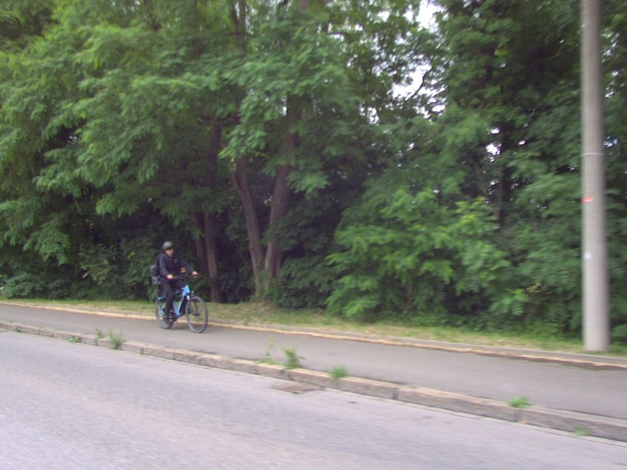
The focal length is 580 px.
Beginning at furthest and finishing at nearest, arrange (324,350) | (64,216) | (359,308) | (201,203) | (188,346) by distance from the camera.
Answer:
(64,216)
(201,203)
(359,308)
(188,346)
(324,350)

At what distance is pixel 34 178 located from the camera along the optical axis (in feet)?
67.0

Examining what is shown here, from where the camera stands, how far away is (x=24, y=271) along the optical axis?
78.0 ft

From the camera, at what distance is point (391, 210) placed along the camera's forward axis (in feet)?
34.6

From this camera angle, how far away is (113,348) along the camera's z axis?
418 inches

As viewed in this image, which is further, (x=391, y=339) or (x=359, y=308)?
(x=359, y=308)

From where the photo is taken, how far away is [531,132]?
12.8 metres

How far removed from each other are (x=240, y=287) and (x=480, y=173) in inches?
340

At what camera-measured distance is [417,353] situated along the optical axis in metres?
8.53

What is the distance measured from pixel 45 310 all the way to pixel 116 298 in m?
2.37

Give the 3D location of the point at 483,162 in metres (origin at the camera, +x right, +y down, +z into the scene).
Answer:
(3.62, -1.48, 12.49)

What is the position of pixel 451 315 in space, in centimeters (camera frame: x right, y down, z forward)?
(265, 152, 1113)

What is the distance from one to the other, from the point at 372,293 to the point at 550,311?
3.14 m

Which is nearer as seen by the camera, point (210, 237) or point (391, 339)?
point (391, 339)

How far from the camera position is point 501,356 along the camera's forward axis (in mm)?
8027

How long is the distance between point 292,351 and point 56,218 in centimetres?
1482

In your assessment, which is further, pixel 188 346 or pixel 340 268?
pixel 340 268

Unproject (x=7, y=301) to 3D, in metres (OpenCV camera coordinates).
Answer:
(-12.10, 2.57, 22.96)

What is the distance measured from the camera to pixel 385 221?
37.2ft

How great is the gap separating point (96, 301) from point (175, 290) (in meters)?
10.8

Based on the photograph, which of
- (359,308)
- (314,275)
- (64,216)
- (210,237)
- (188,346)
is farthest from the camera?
(64,216)

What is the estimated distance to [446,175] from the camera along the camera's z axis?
36.9ft

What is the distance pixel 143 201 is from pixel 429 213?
28.8 feet
